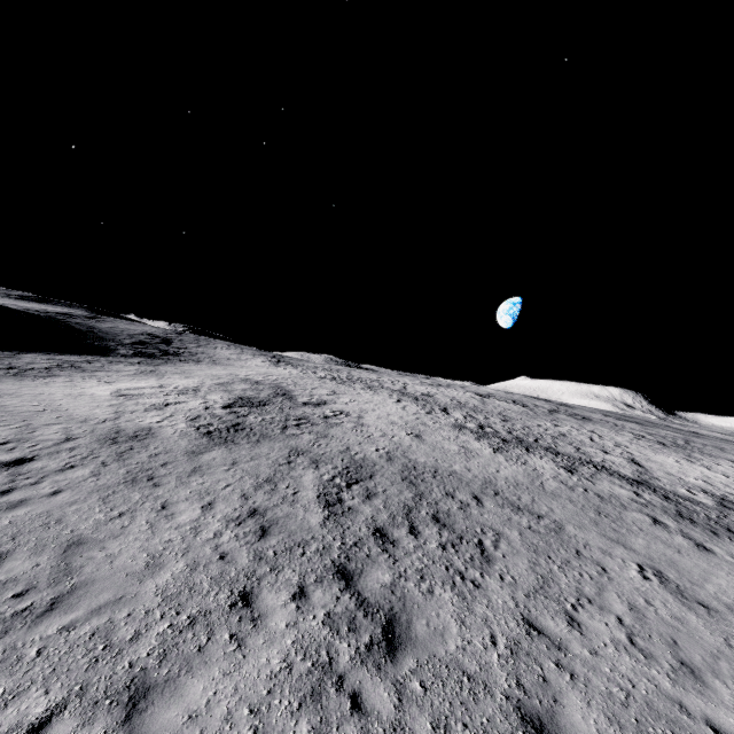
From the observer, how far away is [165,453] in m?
13.1

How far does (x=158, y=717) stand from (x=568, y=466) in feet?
66.3

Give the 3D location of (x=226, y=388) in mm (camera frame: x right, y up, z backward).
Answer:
(-11293, -1705, -29500)

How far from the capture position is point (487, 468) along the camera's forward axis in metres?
17.3

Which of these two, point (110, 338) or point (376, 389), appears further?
point (110, 338)

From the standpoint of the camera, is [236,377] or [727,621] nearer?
[727,621]

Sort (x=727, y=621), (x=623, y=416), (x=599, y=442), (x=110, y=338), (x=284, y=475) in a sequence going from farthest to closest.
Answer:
(x=623, y=416)
(x=110, y=338)
(x=599, y=442)
(x=284, y=475)
(x=727, y=621)

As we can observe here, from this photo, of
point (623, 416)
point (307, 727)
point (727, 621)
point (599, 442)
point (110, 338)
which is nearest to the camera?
point (307, 727)

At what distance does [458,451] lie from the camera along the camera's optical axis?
19.5m

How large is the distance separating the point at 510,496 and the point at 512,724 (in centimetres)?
943

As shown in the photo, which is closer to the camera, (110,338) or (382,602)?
(382,602)

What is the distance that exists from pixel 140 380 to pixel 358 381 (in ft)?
87.9

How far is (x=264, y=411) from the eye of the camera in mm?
22047

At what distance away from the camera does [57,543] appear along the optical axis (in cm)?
774

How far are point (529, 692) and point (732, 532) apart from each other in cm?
1343

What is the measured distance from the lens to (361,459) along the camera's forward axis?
15844 millimetres

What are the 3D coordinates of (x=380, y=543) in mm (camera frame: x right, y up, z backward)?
(348, -4639, -9672)

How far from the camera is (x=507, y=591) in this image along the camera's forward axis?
851 centimetres

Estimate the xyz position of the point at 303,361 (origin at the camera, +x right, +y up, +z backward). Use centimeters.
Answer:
(-1327, 108, -7650)

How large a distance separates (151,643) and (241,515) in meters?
4.07

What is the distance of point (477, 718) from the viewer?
217 inches

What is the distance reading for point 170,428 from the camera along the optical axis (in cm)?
1595

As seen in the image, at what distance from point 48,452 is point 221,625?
9528 millimetres
